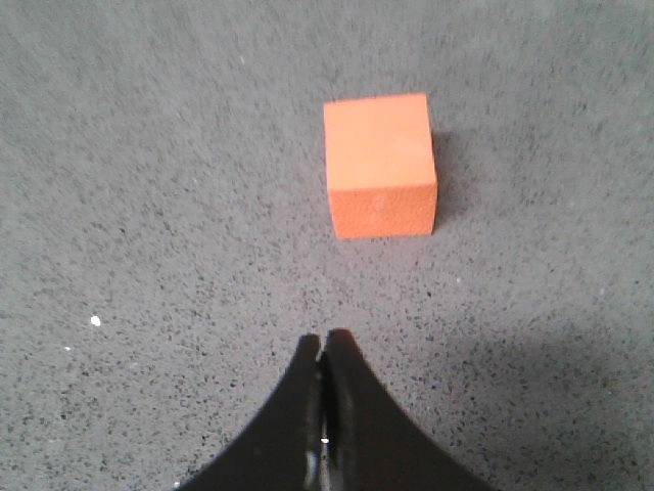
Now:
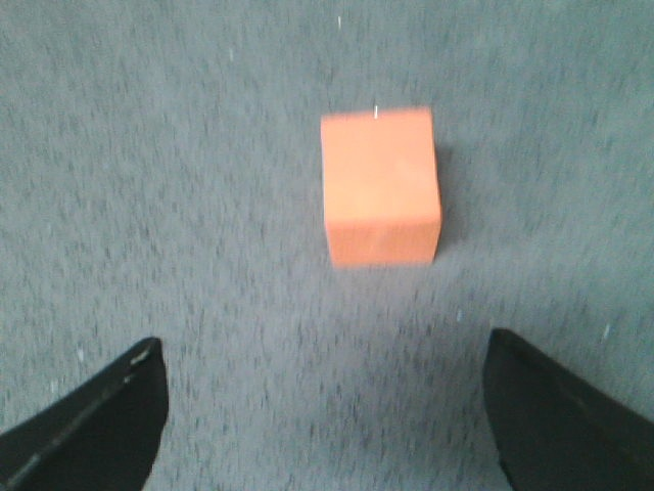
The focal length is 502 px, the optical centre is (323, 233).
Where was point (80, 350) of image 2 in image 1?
[95, 316]
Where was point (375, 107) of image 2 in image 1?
[376, 97]
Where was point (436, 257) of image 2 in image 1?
[435, 228]
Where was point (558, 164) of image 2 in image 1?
[550, 146]
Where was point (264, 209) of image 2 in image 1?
[271, 190]
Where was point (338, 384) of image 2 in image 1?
hidden
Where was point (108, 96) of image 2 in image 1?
[129, 97]
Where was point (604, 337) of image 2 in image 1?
[599, 298]
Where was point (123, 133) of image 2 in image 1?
[141, 128]
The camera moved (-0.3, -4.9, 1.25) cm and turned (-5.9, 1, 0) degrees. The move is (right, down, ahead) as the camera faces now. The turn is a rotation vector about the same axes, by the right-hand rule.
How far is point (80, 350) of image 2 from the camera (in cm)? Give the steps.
In image 1: (95, 316)
Lens distortion: small
With the camera's turn undone = (95, 316) rotated by (5.9, -1, 0) degrees = (87, 264)
Disparity in y = 264 − 350 = -86 px
Pixels from centre = 264 − 233 = 31 px
Depth = (focal length × move down − pixels from centre × move ahead) / disparity = (502 × (-4.9) − 31 × 1.25) / (-86) = (-2459.8 − 38.75) / (-86) = -2498.55 / (-86) = 29.1 cm
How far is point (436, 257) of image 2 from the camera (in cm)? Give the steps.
In image 1: (435, 228)
Lens distortion: small
With the camera's turn undone = (435, 228) rotated by (5.9, -1, 0) degrees = (427, 176)
Disparity in y = 176 − 257 = -81 px
Pixels from centre = 176 − 233 = -57 px
Depth = (focal length × move down − pixels from centre × move ahead) / disparity = (502 × (-4.9) − (-57) × 1.25) / (-81) = (-2459.8 − (-71.25)) / (-81) = -2388.55 / (-81) = 29.5 cm
